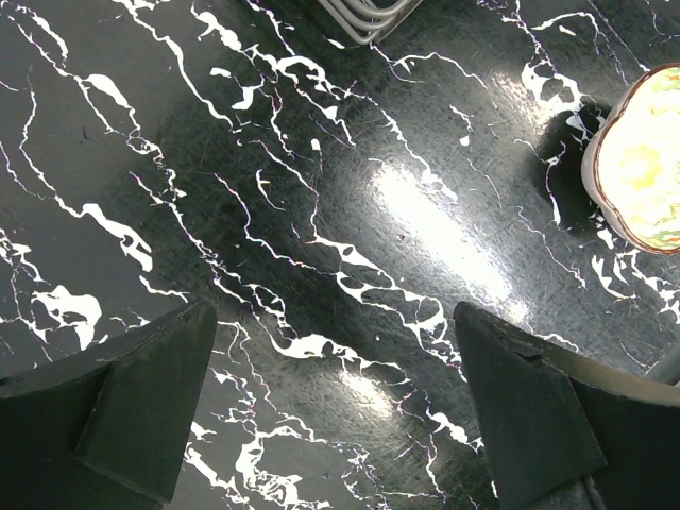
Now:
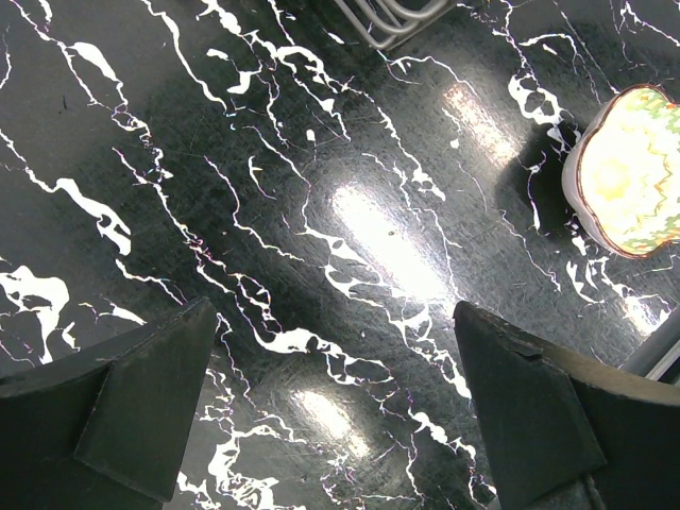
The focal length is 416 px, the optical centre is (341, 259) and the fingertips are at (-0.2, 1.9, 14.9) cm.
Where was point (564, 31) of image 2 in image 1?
[584, 9]
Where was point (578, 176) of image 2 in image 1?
[595, 169]
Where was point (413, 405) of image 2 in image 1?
[431, 406]
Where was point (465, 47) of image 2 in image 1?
[473, 38]
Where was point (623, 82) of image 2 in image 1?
[654, 58]
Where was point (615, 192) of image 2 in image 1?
[644, 181]
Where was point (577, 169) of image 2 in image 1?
[595, 162]
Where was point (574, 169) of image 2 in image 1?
[591, 161]
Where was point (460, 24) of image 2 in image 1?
[466, 15]
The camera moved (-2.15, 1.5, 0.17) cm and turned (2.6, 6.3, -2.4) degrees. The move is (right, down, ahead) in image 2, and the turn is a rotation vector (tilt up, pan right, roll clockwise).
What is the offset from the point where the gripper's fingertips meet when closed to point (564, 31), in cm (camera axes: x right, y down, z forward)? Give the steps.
Match in image 1: (584, 9)
Lens distortion: small
Corrected for the turn = (584, 9) rotated by (-2.6, -6.3, 2.4) degrees = (530, 55)
Disparity in x = 530 - 564 = -34 px
Pixels from centre = 530 - 341 = 189 px
Depth = (focal length * move right - pixels from centre * move ahead) / disparity = (416 * (-2.15) - 189 * 0.17) / (-34) = (-894.4 - 32.13) / (-34) = -926.53 / (-34) = 27.3 cm
Right of the camera ~ 14.9 cm
Down from the camera ~ -15.2 cm
Offset = (right, down, depth) - fingertips = (14.9, -15.2, 27.3) - (-0.2, 1.9, 14.9) = (15.1, -17.1, 12.4) cm
Between the fingers? no
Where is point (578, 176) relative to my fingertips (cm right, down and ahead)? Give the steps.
Match in image 1: (595, 169)
Lens distortion: small
Corrected for the turn = (595, 169) rotated by (-2.6, -6.3, 2.4) degrees = (537, 202)
Disparity in x = 537 - 578 = -41 px
Pixels from centre = 537 - 341 = 196 px
Depth = (focal length * move right - pixels from centre * move ahead) / disparity = (416 * (-2.15) - 196 * 0.17) / (-41) = (-894.4 - 33.32) / (-41) = -927.72 / (-41) = 22.6 cm
Right of the camera = (x - centre x) * depth / focal length = (578 - 341) * 22.6 / 416 = 12.9 cm
Down from the camera = (y - centre y) * depth / focal length = (176 - 259) * 22.6 / 416 = -4.5 cm
Offset = (right, down, depth) - fingertips = (12.9, -4.5, 22.6) - (-0.2, 1.9, 14.9) = (13.1, -6.4, 7.7) cm
Between the fingers? no
